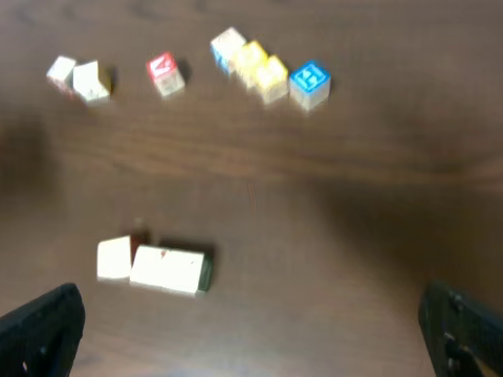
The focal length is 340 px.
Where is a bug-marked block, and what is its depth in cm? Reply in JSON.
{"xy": [311, 79], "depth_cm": 33.2}
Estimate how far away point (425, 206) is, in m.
0.297
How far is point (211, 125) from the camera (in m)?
0.369
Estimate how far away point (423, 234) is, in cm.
28.9
